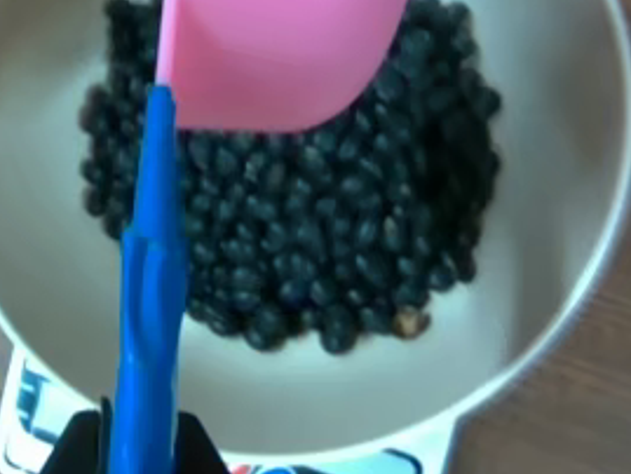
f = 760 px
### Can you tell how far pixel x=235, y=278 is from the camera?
0.232 m

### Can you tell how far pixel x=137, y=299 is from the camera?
0.067 m

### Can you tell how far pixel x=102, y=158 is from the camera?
0.239 m

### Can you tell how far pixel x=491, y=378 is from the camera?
0.179 m

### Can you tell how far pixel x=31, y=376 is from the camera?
0.271 m

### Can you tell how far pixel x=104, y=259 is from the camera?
0.236 m

